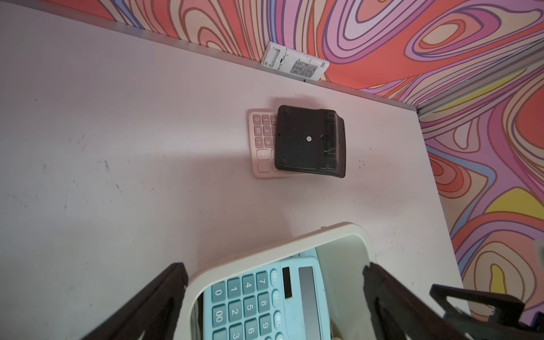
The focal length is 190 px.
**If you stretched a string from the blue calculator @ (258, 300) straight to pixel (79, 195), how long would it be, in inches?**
roughly 10.0 in

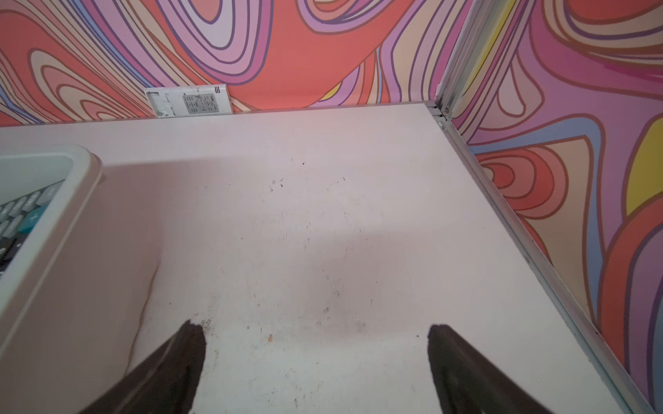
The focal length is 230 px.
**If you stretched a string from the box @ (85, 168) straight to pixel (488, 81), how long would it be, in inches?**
roughly 22.3 in

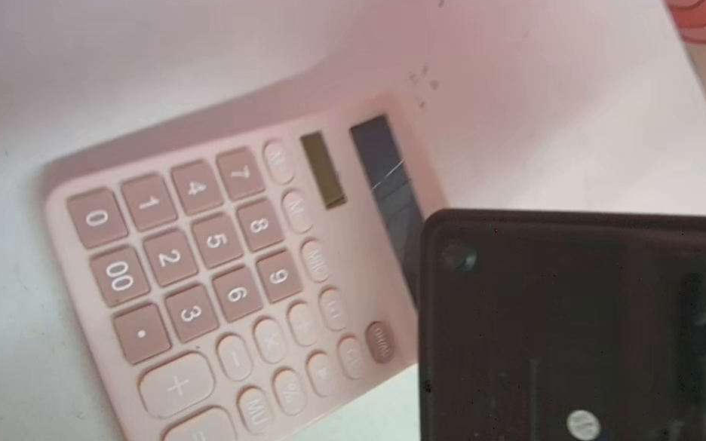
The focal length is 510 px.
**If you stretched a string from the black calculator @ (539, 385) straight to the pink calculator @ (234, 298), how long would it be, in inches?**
roughly 4.9 in

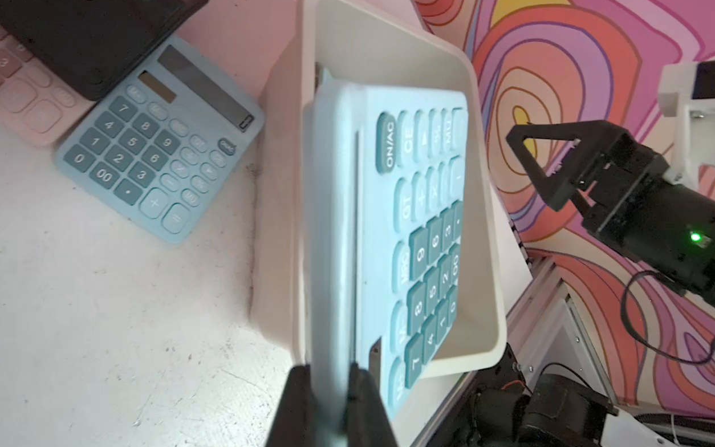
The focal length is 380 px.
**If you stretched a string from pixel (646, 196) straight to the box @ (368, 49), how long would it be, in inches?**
roughly 10.2 in

